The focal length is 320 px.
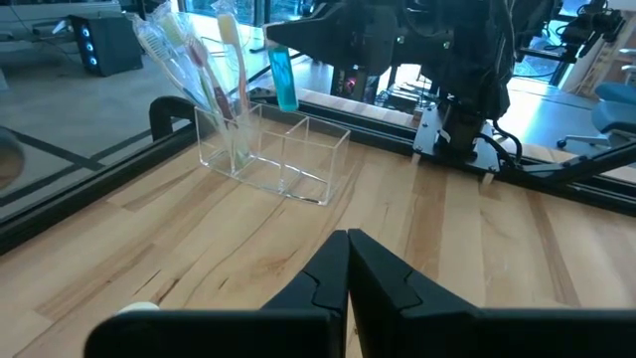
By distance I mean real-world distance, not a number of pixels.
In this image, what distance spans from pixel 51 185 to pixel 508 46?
2003 mm

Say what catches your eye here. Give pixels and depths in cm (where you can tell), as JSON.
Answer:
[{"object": "clear holder", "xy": [270, 152]}, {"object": "blue tube", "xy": [281, 77], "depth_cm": 34.4}]

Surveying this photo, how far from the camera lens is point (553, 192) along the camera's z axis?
0.459 meters

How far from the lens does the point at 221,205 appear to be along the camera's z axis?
0.363m

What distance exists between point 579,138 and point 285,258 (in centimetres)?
328.7

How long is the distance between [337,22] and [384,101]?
2.330 metres

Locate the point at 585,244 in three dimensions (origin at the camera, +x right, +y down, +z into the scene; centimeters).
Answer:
(31.5, 7.4, 37.7)

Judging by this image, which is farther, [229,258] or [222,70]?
[222,70]

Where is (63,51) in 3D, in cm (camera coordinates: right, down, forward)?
(-252.5, -128.4, 312.6)

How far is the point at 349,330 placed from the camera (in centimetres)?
25.4

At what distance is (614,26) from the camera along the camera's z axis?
1.350 m

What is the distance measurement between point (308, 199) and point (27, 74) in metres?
3.597

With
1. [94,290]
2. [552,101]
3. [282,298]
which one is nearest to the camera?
[282,298]

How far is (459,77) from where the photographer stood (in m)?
0.417

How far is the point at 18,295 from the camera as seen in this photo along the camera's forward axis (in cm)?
24.6

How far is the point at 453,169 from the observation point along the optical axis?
1.607 ft

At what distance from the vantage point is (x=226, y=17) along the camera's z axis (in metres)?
0.307

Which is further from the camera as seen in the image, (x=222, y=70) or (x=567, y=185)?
(x=567, y=185)
